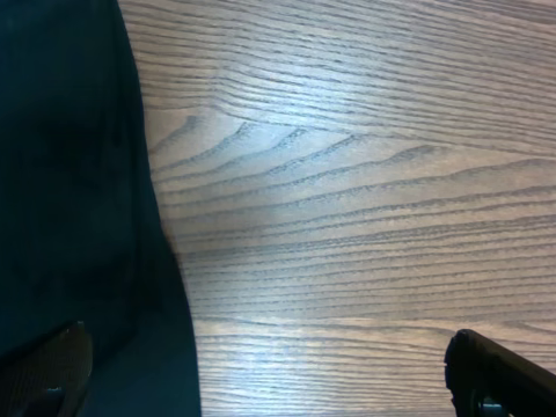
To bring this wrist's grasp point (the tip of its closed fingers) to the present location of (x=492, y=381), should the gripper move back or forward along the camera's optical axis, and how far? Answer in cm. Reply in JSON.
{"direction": "back", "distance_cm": 1.8}

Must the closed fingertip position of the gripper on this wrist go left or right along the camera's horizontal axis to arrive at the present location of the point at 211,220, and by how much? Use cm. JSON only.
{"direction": "left", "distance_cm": 3.7}

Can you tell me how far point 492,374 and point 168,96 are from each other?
18.9 centimetres

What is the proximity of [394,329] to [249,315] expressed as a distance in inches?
4.02

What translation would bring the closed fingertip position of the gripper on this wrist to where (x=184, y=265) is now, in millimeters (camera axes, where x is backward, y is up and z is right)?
(-130, 0, -54)

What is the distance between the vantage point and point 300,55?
0.212 metres

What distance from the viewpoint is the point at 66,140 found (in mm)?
189

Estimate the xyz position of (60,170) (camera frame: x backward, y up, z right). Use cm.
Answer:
(-19.1, 1.9, -11.2)

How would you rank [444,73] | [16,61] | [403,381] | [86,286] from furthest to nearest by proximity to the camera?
[403,381], [444,73], [86,286], [16,61]

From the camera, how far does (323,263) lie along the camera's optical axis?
241mm

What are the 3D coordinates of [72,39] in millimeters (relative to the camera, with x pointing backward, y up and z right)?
(-181, 82, -100)

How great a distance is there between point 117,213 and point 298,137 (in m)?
0.110

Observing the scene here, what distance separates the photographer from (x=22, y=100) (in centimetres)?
18.0

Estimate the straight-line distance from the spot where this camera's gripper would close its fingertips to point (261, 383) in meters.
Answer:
0.178

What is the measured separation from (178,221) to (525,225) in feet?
0.766

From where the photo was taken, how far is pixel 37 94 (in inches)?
7.14

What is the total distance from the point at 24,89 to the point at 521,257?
12.68 inches

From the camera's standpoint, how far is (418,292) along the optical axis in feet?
0.846

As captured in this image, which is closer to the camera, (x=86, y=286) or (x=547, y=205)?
(x=86, y=286)

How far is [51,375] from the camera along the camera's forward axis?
78 mm

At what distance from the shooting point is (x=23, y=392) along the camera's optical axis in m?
0.070

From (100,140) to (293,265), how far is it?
5.21 inches

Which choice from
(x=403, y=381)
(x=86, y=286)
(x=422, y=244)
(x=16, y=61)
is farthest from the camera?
(x=403, y=381)

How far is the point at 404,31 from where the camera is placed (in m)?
0.219

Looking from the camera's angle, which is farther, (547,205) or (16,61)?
(547,205)

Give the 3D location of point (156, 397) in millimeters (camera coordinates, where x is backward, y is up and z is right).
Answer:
(-230, -118, -75)

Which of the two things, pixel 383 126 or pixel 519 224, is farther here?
pixel 519 224
